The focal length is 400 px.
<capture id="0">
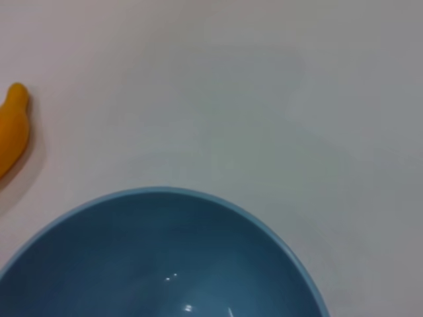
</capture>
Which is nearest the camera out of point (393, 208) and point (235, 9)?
point (393, 208)
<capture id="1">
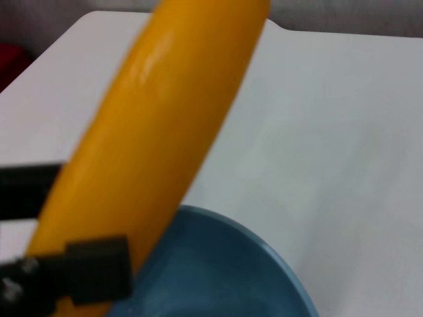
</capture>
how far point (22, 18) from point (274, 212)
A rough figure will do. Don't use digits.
eighty-five centimetres
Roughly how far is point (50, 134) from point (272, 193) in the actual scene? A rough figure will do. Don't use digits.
thirty-four centimetres
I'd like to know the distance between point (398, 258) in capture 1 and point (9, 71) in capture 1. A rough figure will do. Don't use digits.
one hundred two centimetres
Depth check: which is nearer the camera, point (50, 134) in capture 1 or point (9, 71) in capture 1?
point (50, 134) in capture 1
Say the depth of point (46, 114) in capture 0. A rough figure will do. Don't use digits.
twenty-nine centimetres
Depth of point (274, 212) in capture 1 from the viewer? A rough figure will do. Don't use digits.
thirty-five centimetres
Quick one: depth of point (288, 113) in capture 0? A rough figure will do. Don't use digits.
twenty-seven centimetres
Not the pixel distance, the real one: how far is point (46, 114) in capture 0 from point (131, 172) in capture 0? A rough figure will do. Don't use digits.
nine centimetres
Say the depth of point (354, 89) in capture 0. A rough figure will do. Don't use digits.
twenty-eight centimetres
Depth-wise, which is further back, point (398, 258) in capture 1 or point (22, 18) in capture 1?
point (22, 18) in capture 1
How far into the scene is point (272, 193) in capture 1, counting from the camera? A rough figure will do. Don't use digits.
thirty-six centimetres
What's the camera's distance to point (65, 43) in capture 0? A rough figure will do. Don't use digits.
thirty-three centimetres
